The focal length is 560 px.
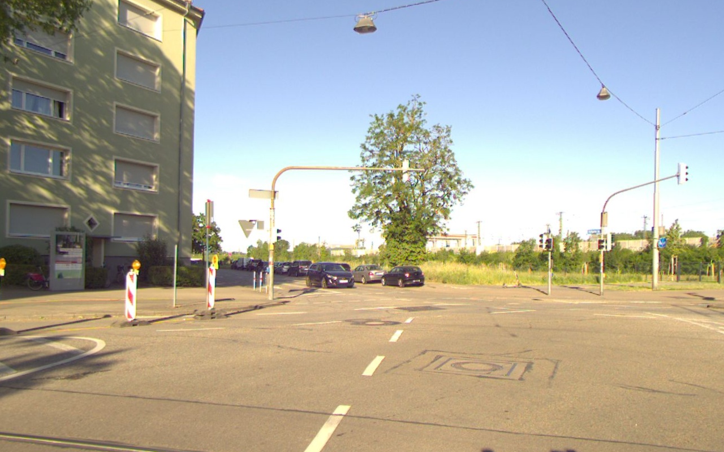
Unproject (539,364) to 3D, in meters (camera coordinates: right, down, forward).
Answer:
(2.45, 1.84, 7.69)

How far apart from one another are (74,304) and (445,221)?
144ft

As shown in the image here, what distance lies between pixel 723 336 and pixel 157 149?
98.7ft

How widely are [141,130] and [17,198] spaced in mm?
8106

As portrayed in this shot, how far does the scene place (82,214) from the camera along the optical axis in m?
28.8

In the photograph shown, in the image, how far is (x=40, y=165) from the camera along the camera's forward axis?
89.7 feet

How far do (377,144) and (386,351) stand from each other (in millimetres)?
41606

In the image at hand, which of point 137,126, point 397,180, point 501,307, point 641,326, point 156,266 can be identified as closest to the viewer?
point 641,326

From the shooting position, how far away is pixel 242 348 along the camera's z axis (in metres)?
8.66

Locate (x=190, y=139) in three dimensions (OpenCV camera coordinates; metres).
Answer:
(-10.94, -5.31, 35.38)

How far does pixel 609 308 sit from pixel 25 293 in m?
17.8

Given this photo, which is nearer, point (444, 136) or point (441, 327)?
point (441, 327)

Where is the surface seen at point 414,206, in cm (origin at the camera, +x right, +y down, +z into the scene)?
(455, -162, 4905)

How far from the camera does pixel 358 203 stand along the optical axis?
53.9 meters

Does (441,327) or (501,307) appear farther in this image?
(501,307)

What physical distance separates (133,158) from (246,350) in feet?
87.7

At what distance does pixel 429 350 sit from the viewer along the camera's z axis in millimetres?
8672

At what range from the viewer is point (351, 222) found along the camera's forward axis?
5446 centimetres

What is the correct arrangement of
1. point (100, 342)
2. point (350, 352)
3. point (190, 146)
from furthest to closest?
point (190, 146) > point (100, 342) > point (350, 352)

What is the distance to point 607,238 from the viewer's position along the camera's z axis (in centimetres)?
2990

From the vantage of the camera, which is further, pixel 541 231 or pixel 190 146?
pixel 190 146

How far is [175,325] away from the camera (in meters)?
11.4

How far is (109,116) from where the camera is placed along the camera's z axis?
30.4 m
